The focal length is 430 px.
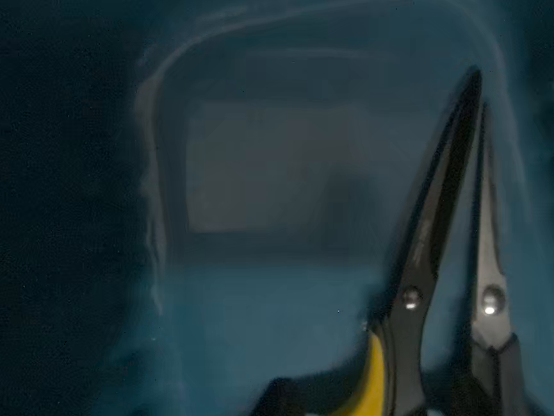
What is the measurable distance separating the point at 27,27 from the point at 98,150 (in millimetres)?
39

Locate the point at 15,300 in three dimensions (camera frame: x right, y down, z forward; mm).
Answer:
(-57, 18, 117)

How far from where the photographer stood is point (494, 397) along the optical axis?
0.444 feet

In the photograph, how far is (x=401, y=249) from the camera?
14.4 cm

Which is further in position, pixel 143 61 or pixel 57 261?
pixel 143 61

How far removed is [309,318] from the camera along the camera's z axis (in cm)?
15.1

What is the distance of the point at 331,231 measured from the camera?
5.84 inches

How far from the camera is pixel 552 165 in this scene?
0.12 metres

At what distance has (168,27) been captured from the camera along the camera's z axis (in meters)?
0.15

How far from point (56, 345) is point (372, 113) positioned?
0.11m

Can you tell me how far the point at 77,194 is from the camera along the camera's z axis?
0.14 meters

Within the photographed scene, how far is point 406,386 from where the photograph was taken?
139mm

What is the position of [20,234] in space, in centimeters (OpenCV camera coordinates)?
(-5.9, 0.5, 12.0)

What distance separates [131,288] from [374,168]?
86 mm

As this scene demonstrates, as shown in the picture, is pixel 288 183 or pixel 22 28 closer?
pixel 22 28

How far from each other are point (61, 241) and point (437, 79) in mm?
122

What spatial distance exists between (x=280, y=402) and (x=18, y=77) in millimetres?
99

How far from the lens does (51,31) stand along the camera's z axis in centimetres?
12.8

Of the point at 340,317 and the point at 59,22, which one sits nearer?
the point at 59,22

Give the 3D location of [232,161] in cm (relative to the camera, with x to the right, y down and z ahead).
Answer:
(-1.4, -1.6, 15.4)

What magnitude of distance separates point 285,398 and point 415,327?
6.3 centimetres
